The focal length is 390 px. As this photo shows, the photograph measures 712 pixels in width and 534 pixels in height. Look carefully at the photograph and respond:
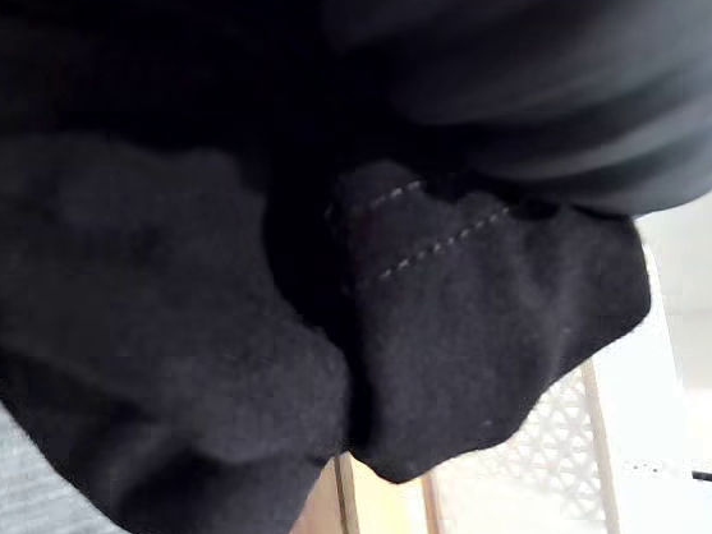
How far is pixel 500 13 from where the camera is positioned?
4.7cm

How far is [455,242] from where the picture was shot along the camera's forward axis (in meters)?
0.066

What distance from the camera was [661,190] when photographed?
6.6cm

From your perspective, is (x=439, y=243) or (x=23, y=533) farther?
(x=23, y=533)

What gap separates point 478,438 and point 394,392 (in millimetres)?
22

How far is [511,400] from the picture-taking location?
7.1 cm

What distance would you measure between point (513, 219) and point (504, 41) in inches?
1.18

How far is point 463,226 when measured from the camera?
0.221 feet

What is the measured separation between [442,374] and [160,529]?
0.178ft

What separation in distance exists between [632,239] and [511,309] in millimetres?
30

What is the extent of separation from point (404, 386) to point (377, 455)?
1.5 centimetres

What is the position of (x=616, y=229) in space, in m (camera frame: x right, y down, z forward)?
(0.049, -0.007, 0.072)

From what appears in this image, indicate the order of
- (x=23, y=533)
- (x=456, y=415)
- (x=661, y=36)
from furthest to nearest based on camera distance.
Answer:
(x=23, y=533), (x=456, y=415), (x=661, y=36)

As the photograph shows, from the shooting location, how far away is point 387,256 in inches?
2.48

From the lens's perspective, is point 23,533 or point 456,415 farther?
point 23,533

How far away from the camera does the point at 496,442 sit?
2.98 inches

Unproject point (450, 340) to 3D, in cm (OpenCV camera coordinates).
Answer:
(1.6, 1.2, 6.5)

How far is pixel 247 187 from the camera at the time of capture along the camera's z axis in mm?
65

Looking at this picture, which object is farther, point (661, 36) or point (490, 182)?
point (490, 182)

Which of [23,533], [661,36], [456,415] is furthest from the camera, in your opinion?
[23,533]

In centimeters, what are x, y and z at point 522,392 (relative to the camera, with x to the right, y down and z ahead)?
(3.1, 2.3, 7.1)

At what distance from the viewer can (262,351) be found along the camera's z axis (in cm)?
6.0
